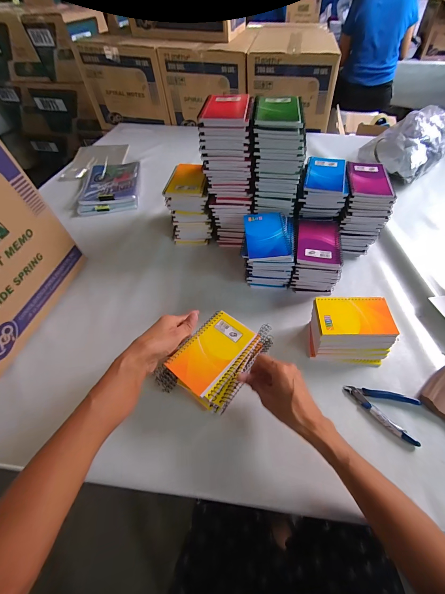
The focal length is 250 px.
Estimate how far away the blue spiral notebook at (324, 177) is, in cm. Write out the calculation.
Opposite edges: (304, 177), (346, 177)
Actual size across the line of sight ≈ 9.0 cm
Size in the image = 346 - 304 = 42 px
Depth = focal length * actual size / size in the image = 250 * 9.0 / 42 = 53.6 cm
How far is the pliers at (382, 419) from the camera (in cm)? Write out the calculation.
Opposite edges: (347, 385), (414, 447)
Actual size across the line of sight ≈ 15.0 cm
Size in the image = sqrt((414 - 347)^2 + (447 - 385)^2) = 91 px
Depth = focal length * actual size / size in the image = 250 * 15.0 / 91 = 41.2 cm
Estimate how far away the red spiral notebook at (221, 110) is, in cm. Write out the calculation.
Opposite edges: (199, 113), (250, 113)
Actual size across the line of sight ≈ 9.8 cm
Size in the image = 250 - 199 = 51 px
Depth = focal length * actual size / size in the image = 250 * 9.8 / 51 = 48.0 cm
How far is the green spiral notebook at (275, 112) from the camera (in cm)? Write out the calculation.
Opposite edges: (254, 113), (303, 113)
Actual size across the line of sight ≈ 9.1 cm
Size in the image = 303 - 254 = 49 px
Depth = focal length * actual size / size in the image = 250 * 9.1 / 49 = 46.4 cm
